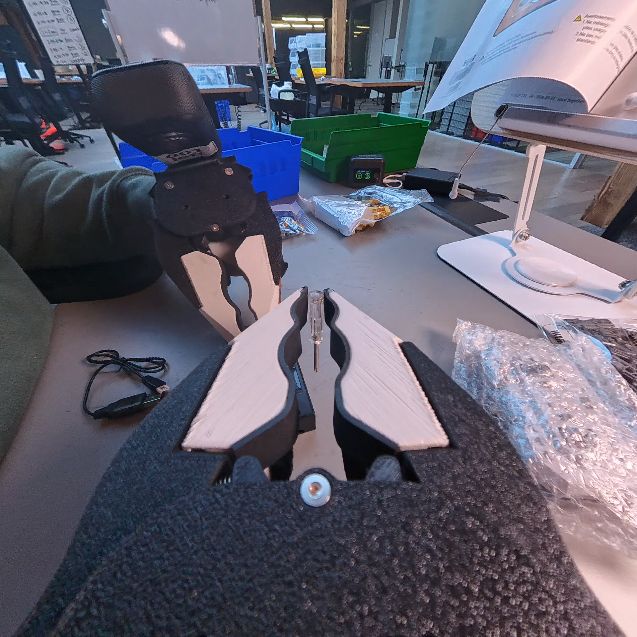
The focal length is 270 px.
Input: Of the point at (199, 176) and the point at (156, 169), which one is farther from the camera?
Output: the point at (156, 169)
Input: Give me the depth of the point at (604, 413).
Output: 16.4 centimeters
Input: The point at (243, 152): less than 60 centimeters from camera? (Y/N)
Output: Y
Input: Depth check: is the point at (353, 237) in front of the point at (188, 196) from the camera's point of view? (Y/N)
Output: N
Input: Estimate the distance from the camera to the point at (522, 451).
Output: 15.9 centimeters
